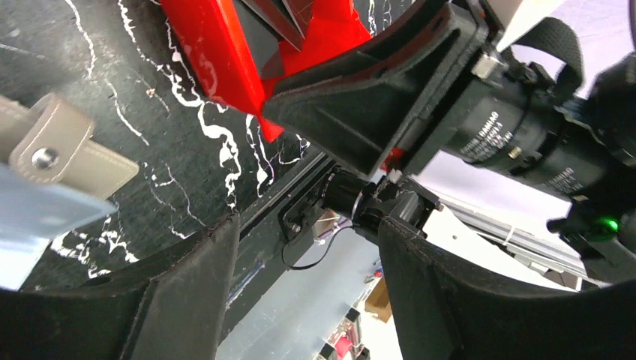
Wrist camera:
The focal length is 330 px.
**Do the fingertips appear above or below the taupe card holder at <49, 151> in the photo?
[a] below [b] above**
[a] below

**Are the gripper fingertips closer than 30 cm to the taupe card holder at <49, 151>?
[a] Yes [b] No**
[a] Yes

